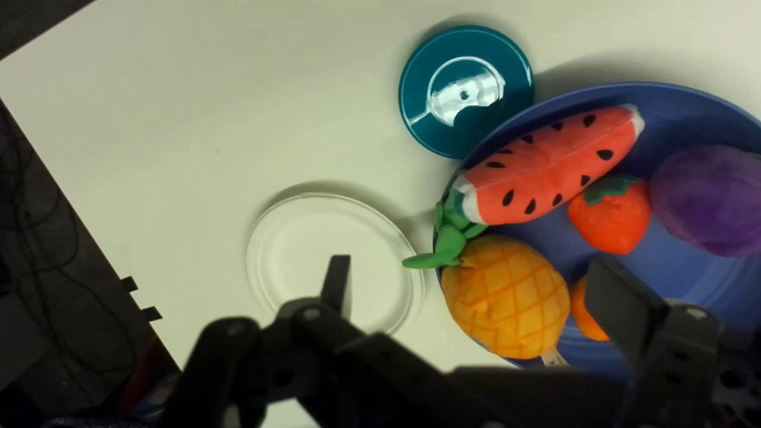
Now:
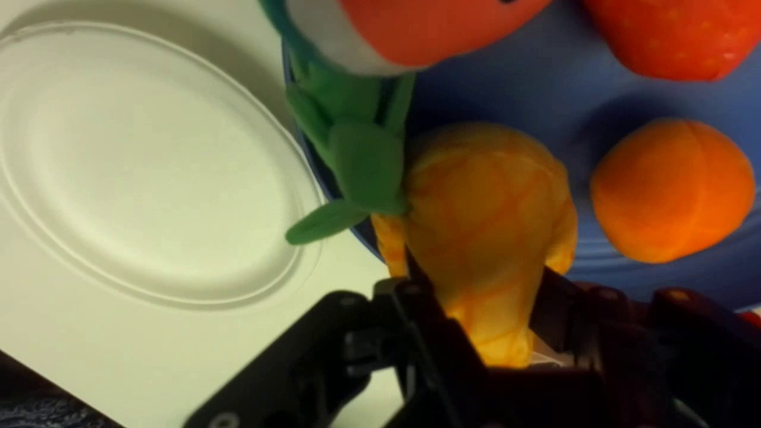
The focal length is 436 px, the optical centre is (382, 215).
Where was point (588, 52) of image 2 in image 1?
[566, 234]
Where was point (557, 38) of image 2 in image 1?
[551, 226]
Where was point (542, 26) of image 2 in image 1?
[544, 220]
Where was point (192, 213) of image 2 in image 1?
hidden
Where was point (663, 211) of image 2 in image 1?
hidden
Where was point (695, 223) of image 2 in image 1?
hidden
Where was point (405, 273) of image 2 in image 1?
on the gripper
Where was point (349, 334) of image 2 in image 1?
on the gripper
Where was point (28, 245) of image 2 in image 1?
[239, 291]
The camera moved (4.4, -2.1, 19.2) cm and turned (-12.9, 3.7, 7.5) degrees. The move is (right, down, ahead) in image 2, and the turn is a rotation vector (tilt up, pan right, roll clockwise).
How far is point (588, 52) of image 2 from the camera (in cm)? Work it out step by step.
In image 1: (566, 234)
Lens distortion: small
Corrected for the turn = (566, 234) rotated by (12.9, -3.7, -7.5) degrees = (532, 113)
Shift in y = 113 − 52 = 61 px
Pixels from centre = 113 − 215 = -102 px
Depth = (focal length × move down − pixels from centre × move ahead) ÷ shift = (436 × (-2.1) − (-102) × 19.2) ÷ 61 = (-915.6 − (-1958.4)) ÷ 61 = 1042.8 ÷ 61 = 17.1 cm
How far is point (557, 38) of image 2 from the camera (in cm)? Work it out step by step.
In image 1: (551, 226)
Lens distortion: small
Corrected for the turn = (551, 226) rotated by (12.9, -3.7, -7.5) degrees = (517, 107)
Shift in y = 107 − 38 = 69 px
Pixels from centre = 107 − 215 = -108 px
Depth = (focal length × move down − pixels from centre × move ahead) ÷ shift = (436 × (-2.1) − (-108) × 19.2) ÷ 69 = (-915.6 − (-2073.6)) ÷ 69 = 1158 ÷ 69 = 16.8 cm
